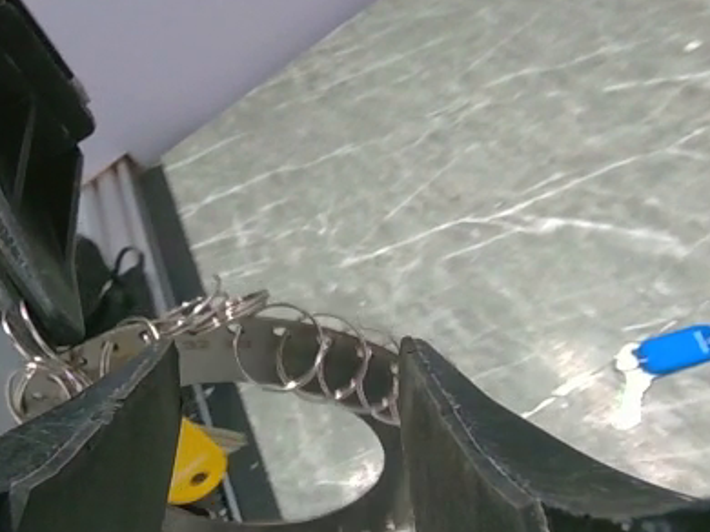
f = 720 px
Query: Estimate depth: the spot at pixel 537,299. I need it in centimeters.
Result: Approx. 49 centimeters
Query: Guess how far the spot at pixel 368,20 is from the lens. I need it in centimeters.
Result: Approx. 77 centimeters
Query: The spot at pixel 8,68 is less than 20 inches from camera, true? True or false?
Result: True
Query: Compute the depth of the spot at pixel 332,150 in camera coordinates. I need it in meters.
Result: Approx. 0.67 meters
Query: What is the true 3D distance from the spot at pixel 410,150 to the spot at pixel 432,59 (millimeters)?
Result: Approx. 116 millimeters
